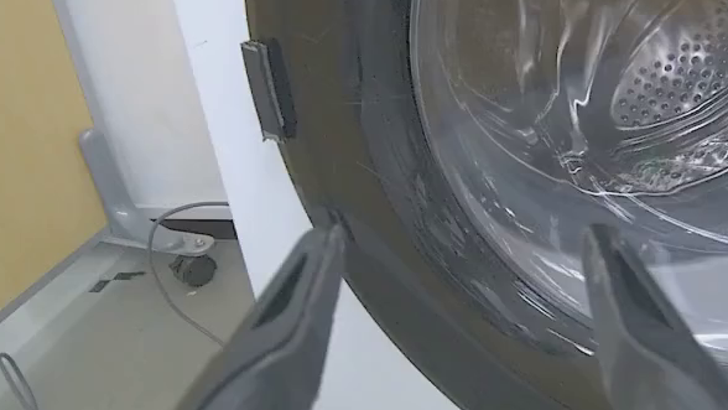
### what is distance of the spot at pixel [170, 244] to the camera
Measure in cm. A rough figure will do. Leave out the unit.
112

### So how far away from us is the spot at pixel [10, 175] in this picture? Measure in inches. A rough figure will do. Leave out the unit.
38

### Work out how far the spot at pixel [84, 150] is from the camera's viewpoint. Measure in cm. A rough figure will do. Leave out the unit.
106

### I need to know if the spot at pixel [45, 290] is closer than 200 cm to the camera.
Yes.

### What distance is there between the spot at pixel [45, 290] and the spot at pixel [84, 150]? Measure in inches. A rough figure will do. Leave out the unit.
9

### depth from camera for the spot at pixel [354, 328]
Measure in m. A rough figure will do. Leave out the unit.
0.49

